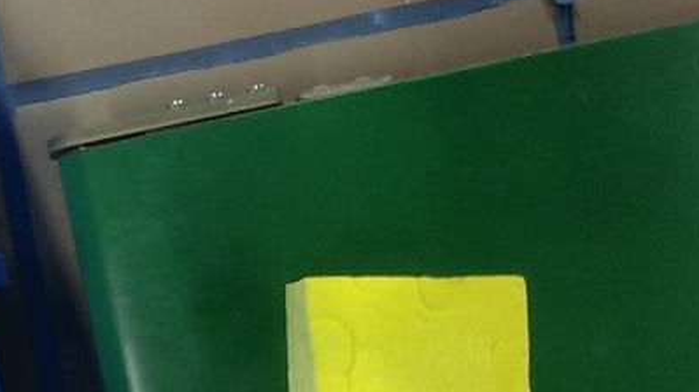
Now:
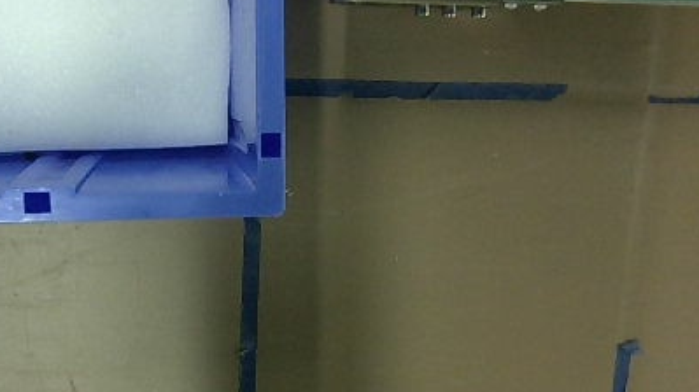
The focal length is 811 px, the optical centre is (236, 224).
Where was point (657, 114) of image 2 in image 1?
out of view
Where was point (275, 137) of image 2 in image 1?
out of view
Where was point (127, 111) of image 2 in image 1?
out of view
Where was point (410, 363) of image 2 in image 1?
out of view
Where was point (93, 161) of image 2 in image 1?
out of view
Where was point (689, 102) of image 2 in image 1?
out of view
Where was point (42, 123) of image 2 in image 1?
out of view
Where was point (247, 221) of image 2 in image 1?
out of view
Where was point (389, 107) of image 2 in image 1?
out of view
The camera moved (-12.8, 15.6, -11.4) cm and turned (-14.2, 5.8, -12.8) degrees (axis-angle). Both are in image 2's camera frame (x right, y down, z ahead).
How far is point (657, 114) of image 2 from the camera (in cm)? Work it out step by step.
Match in image 1: out of view, so can't triangulate
Estimated depth ≈ 49.0 cm
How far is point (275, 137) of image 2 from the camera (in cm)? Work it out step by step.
Match in image 1: out of view, so can't triangulate
Estimated depth ≈ 33.5 cm
